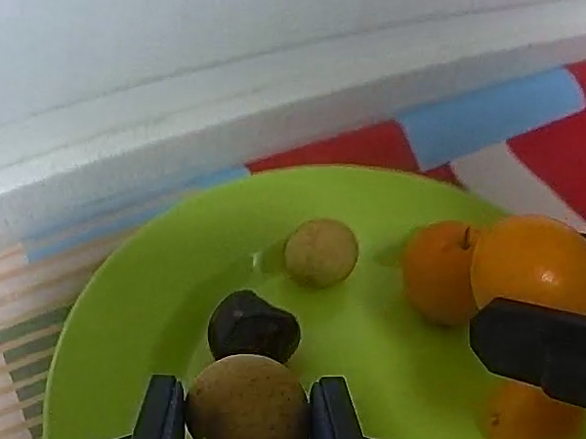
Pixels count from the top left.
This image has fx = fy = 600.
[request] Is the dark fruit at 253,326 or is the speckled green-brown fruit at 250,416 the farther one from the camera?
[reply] the dark fruit
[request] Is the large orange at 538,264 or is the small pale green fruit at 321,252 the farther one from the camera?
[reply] the small pale green fruit
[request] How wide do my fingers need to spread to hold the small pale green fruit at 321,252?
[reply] approx. 3.0 centimetres
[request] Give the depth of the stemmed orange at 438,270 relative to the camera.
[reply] approx. 21.2 centimetres
